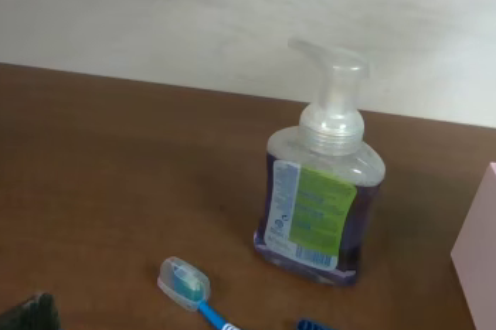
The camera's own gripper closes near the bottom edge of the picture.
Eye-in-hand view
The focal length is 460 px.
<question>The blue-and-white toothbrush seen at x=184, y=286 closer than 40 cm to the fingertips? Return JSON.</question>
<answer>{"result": true}</answer>
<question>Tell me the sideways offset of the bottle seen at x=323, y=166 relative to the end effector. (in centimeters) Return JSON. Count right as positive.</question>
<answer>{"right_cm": 2.2}</answer>
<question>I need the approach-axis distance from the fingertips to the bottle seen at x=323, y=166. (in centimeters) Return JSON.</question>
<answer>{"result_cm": 18.8}</answer>
